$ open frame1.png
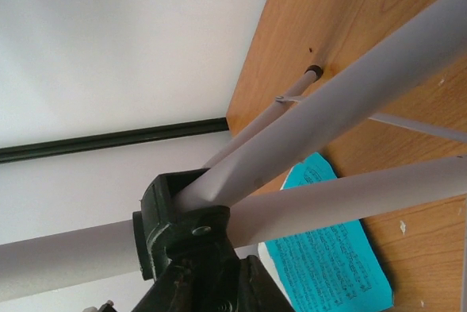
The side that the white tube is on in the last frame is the right.
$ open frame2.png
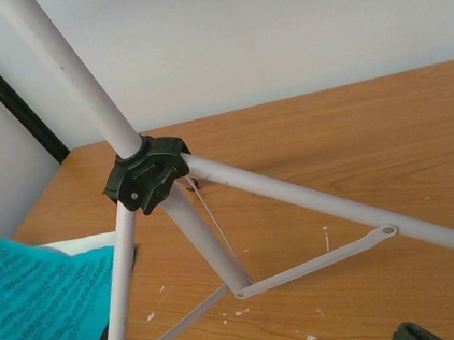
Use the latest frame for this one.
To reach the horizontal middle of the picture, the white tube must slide right.
